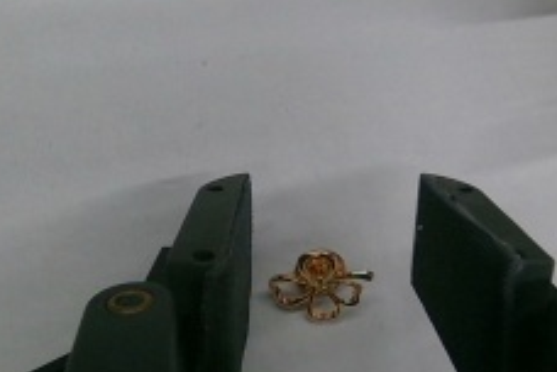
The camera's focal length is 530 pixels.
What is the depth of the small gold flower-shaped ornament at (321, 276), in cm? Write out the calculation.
Real size: about 1.4 cm
Opposite edges: (304, 309), (334, 253)
Size in pixels = sqrt((334 - 304)^2 + (309 - 253)^2) = 64 px
Depth = focal length * real size / size in pixels = 530 * 1.4 / 64 = 11.6 cm
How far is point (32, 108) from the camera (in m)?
0.114
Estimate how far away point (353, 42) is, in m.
0.138
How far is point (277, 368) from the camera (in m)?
0.115
